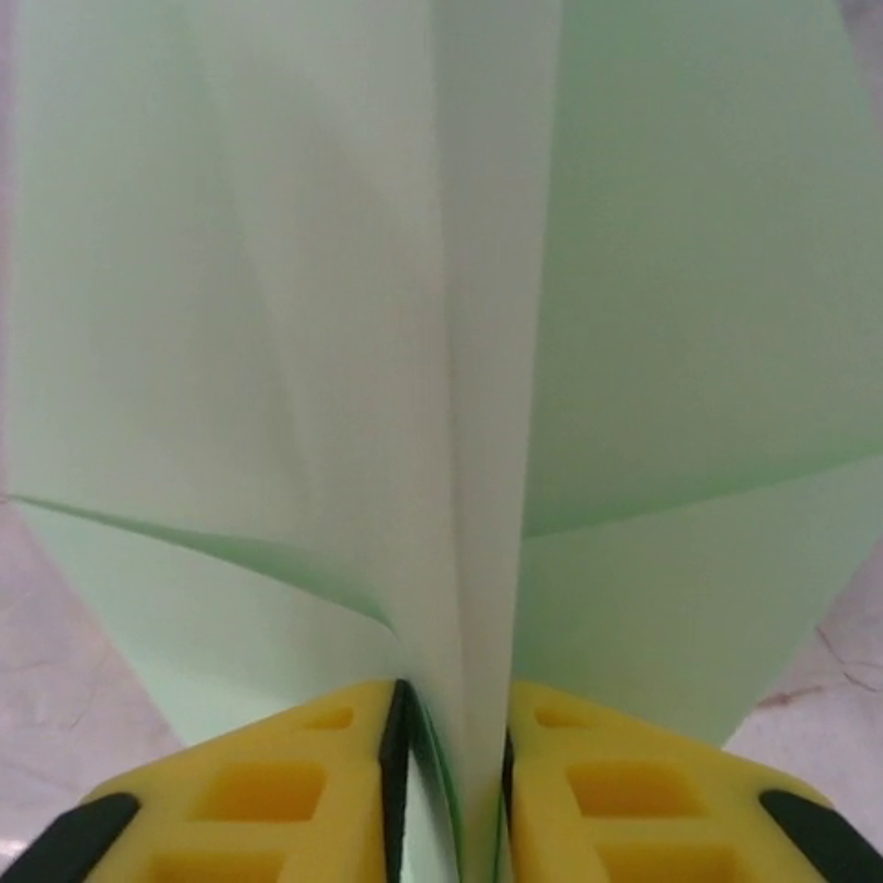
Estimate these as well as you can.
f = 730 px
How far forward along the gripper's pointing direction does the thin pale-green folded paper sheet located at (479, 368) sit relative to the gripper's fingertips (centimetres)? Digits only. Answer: 2.2
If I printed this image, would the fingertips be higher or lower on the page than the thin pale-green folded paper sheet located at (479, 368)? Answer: lower
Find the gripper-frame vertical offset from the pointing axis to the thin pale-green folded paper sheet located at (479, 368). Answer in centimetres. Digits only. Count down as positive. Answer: -3.9
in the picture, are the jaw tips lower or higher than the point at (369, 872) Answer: higher
